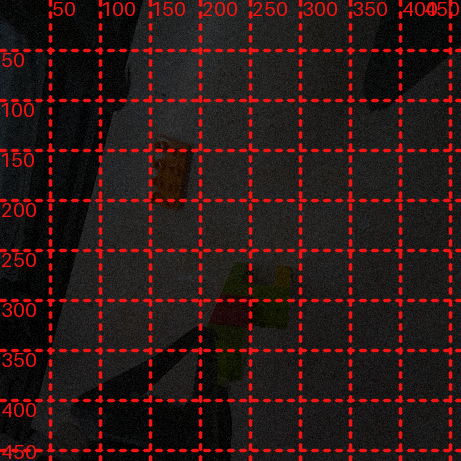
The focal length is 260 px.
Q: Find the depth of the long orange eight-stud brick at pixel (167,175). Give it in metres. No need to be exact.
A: 0.25
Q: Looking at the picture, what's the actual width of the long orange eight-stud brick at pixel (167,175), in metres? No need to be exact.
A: 0.03
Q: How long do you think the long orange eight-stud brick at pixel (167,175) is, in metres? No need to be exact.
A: 0.06
